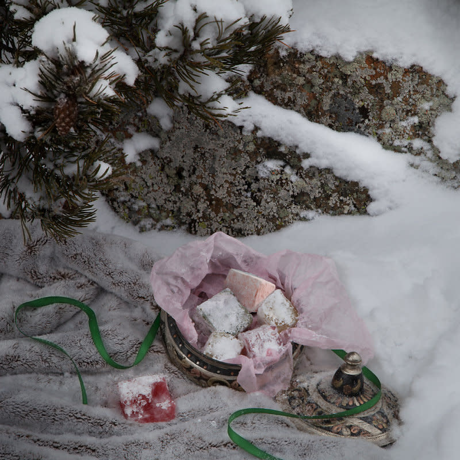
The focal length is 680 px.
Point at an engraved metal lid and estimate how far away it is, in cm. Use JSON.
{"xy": [341, 400], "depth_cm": 51.2}
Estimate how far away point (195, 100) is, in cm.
54.9
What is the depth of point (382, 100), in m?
0.607
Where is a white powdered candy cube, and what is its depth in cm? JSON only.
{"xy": [225, 313], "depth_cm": 54.8}
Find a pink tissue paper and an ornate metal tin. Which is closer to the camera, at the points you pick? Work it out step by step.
Pink tissue paper: at (281, 271), depth ≈ 58.8 cm
Ornate metal tin: at (200, 361), depth ≈ 52.8 cm
Depths: 52.8 < 58.8
Closer to the camera: ornate metal tin
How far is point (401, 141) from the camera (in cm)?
61.6
